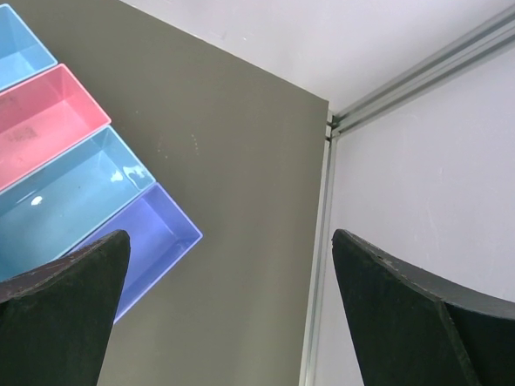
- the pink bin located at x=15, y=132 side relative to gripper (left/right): left
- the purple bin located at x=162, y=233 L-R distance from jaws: 86 mm to the left
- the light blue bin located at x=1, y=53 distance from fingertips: 376 mm
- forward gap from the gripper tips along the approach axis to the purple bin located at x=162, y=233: 143 mm
